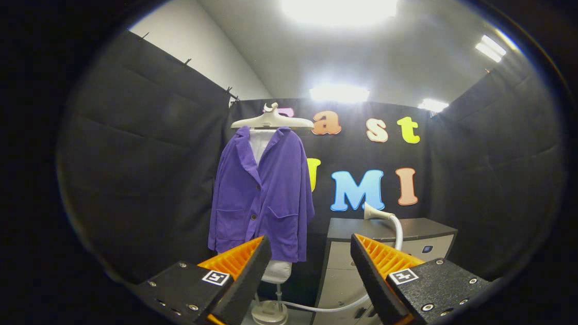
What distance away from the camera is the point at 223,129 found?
1.44 meters

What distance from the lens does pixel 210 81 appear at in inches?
53.01

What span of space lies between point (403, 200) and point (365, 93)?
102.58 inches

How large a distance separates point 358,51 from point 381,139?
2.04 metres

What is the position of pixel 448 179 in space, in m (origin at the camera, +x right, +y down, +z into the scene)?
(1.031, 0.126, 0.731)

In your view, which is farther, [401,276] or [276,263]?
[276,263]

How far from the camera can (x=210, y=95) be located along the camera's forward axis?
4.431ft

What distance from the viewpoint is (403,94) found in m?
2.48

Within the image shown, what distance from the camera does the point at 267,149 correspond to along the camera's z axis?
1.985 ft

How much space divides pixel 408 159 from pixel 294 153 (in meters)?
0.86

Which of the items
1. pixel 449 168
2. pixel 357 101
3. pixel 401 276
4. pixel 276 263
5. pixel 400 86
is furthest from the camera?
pixel 400 86

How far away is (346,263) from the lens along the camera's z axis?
1.431ft

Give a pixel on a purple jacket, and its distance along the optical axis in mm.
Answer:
(261, 195), 560 mm

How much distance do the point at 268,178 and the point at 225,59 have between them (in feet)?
8.19

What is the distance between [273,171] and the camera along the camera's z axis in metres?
0.59

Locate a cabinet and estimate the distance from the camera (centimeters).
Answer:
(382,228), 52.6 centimeters

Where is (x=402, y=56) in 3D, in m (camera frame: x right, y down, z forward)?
(1.666, -1.925, 1.638)

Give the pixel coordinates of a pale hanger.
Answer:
(273, 122)

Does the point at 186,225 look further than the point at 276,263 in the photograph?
Yes

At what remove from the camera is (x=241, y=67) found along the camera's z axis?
2.47 meters
